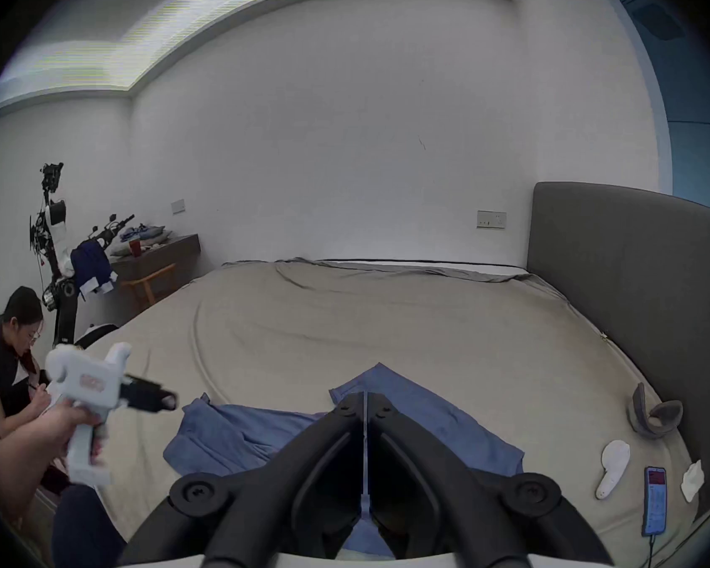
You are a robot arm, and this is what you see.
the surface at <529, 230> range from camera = 1.071 m
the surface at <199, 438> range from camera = 0.318 m
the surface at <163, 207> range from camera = 1.493 m
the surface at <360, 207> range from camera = 1.245 m
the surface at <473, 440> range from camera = 0.313 m
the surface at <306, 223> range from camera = 1.345 m
